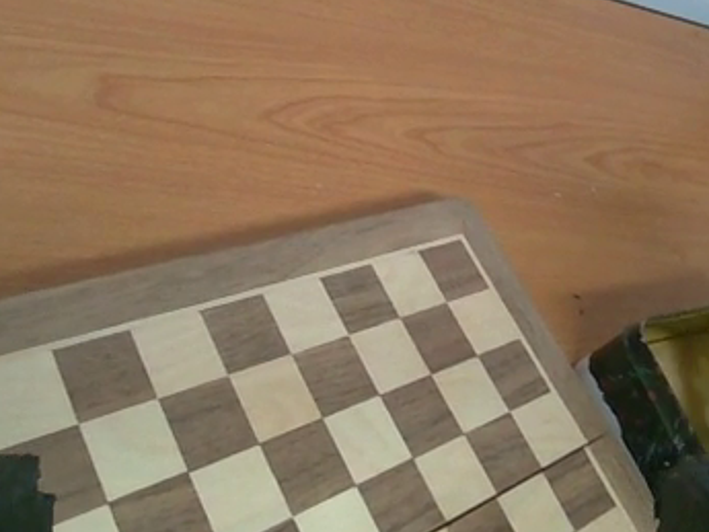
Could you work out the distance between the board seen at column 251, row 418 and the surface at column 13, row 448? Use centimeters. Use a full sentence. The distance from the board seen at column 251, row 418 to the surface at column 13, row 448 is 8.8cm.
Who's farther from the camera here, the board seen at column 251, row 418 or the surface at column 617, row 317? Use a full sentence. Comparing the board seen at column 251, row 418 with the surface at column 617, row 317, the object at greater depth is the surface at column 617, row 317.
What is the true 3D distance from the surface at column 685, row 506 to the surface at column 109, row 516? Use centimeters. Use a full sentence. The surface at column 685, row 506 and the surface at column 109, row 516 sit about 23.0cm from each other.
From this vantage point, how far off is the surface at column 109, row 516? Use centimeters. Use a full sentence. The surface at column 109, row 516 appears at a camera distance of 27.6cm.
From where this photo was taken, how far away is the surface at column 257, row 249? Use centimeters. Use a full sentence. By my estimate, the surface at column 257, row 249 is 36.2cm from the camera.
